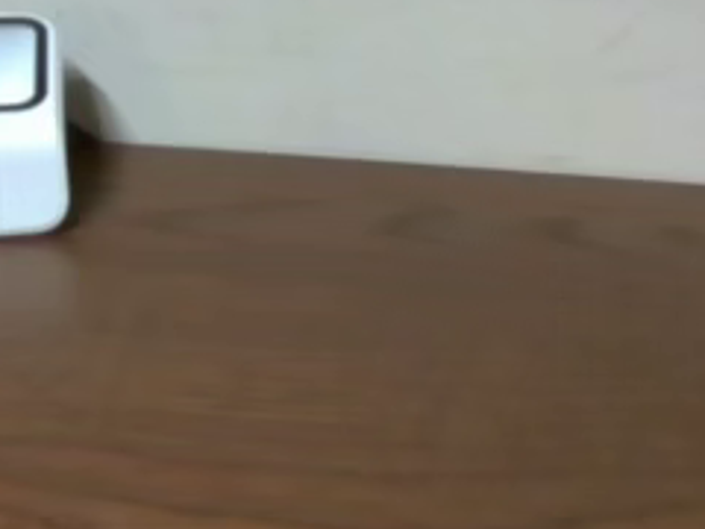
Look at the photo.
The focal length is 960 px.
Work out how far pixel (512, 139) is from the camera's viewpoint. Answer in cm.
60.2 centimeters
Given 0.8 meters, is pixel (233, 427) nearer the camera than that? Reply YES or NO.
YES
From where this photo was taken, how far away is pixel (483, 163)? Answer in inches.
24.1 inches
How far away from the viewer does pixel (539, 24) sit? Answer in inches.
22.3 inches
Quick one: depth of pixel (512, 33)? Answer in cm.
57.0 centimeters
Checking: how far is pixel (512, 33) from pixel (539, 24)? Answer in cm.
1.6 centimeters
